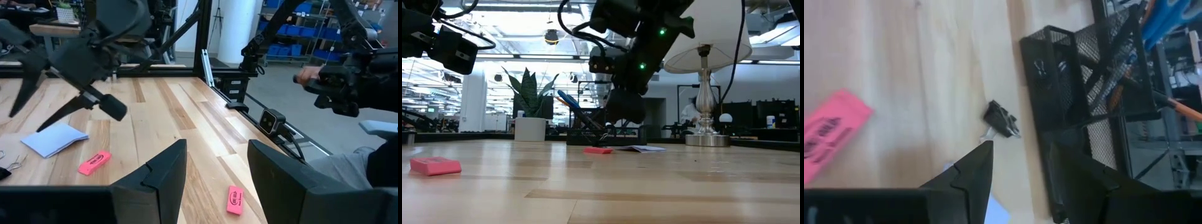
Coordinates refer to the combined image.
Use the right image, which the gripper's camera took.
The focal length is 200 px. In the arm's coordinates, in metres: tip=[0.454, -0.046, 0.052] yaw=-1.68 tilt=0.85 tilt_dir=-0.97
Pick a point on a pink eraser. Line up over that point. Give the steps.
Pink eraser: pixel (829, 134)
Spot straight below the gripper: (960, 145)
Offset right in the picture: about -0.081 m
Offset up in the picture: about 0.007 m
Picture right, in the arm's axes = (cos(yaw), sin(yaw)) = (cos(-1.68), sin(-1.68)) = (-0.109, -0.994)
Picture up, in the arm's axes = (-sin(yaw), cos(yaw)) = (0.994, -0.109)
Move = offset right * picture right + offset up * picture up = -0.081 * (-0.109, -0.994) + 0.007 * (0.994, -0.109) = (0.016, 0.080) m
Goal = tip + move = (0.454, -0.046) + (0.016, 0.080) = (0.470, 0.034) m
Length of the move = sqrt(0.016^2 + 0.080^2) = 0.082 m
Lined up already (within 0.02 m)? 0.082 >= 0.02, so no
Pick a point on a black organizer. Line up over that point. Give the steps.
Black organizer: pixel (1084, 81)
Spot straight below the gripper: (960, 145)
Offset right in the picture: about 0.134 m
Offset up in the picture: about 0.072 m
Picture right, in the arm's axes = (cos(yaw), sin(yaw)) = (cos(-1.68), sin(-1.68)) = (-0.109, -0.994)
Picture up, in the arm's axes = (-sin(yaw), cos(yaw)) = (0.994, -0.109)
Move = offset right * picture right + offset up * picture up = 0.134 * (-0.109, -0.994) + 0.072 * (0.994, -0.109) = (0.057, -0.141) m
Goal = tip + move = (0.454, -0.046) + (0.057, -0.141) = (0.511, -0.187) m
Length of the move = sqrt(0.057^2 + (-0.141)^2) = 0.152 m
Lined up already (within 0.02 m)? 0.152 >= 0.02, so no
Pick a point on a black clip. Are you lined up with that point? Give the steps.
Black clip: pixel (1001, 119)
Spot straight below the gripper: (960, 145)
Offset right in the picture: about 0.032 m
Offset up in the picture: about 0.023 m
Picture right, in the arm's axes = (cos(yaw), sin(yaw)) = (cos(-1.68), sin(-1.68)) = (-0.109, -0.994)
Picture up, in the arm's axes = (-sin(yaw), cos(yaw)) = (0.994, -0.109)
Move = offset right * picture right + offset up * picture up = 0.032 * (-0.109, -0.994) + 0.023 * (0.994, -0.109) = (0.019, -0.034) m
Goal = tip + move = (0.454, -0.046) + (0.019, -0.034) = (0.473, -0.080) m
Length of the move = sqrt(0.019^2 + (-0.034)^2) = 0.039 m
Lined up (within 0.02 m)? 0.039 >= 0.02, so no
